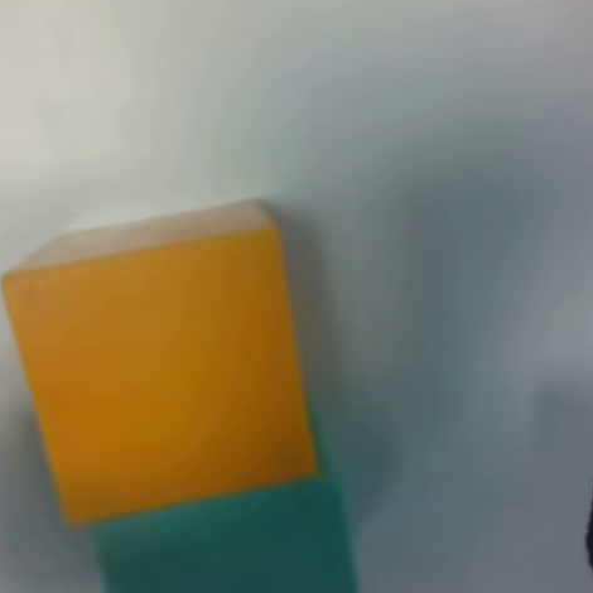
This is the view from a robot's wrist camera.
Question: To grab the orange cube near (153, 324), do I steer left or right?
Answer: Pretty sure it's left.

